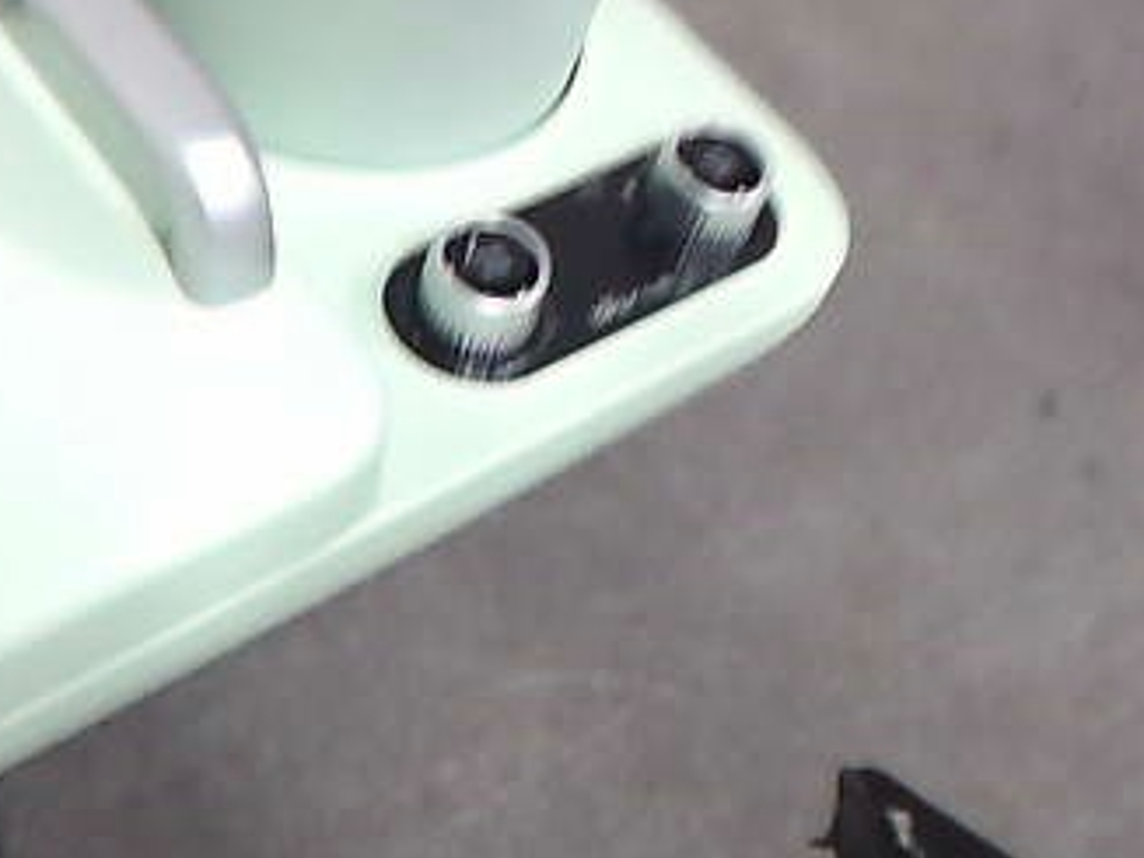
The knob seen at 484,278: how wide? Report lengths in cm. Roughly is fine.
Something like 3 centimetres.
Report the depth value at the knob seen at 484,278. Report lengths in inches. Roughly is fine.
16 inches, roughly.
